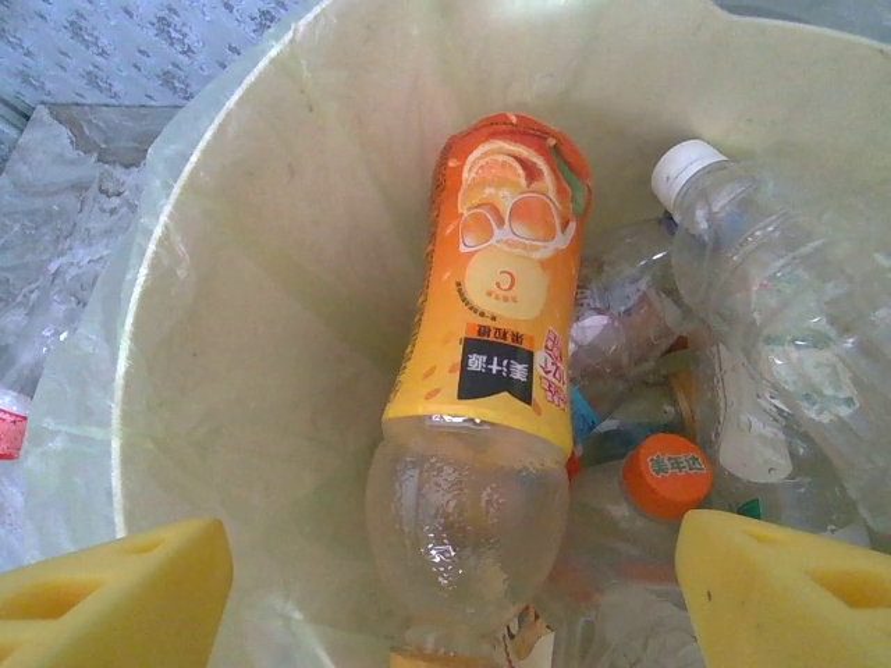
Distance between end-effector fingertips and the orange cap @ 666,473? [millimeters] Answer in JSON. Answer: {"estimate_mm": 142}
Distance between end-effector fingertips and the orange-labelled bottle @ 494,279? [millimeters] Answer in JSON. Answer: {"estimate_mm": 99}
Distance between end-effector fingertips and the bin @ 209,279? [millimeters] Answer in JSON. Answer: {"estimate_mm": 116}
